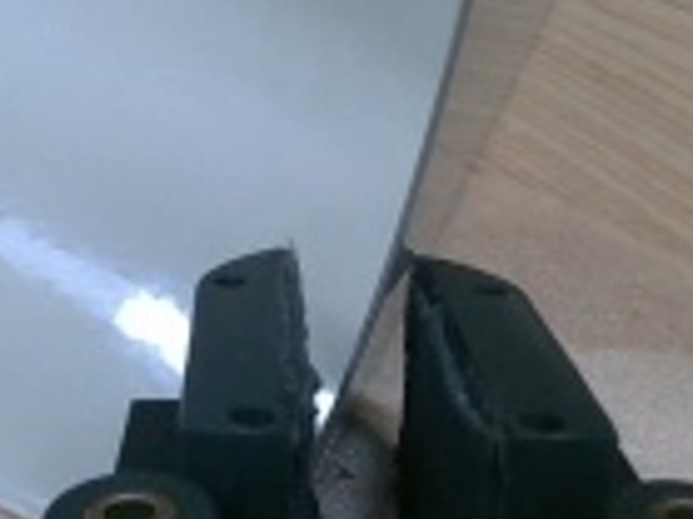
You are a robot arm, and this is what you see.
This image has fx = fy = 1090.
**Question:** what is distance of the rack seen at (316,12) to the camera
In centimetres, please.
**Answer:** Approximately 14.8 centimetres

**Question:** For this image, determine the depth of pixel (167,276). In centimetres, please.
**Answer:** Approximately 12.3 centimetres

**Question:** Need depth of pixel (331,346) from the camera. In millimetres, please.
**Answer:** Approximately 107 millimetres

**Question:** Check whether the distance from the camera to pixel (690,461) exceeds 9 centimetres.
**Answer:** Yep

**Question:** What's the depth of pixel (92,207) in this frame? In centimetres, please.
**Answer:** Approximately 12.7 centimetres

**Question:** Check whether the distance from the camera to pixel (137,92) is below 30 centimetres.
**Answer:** Yep

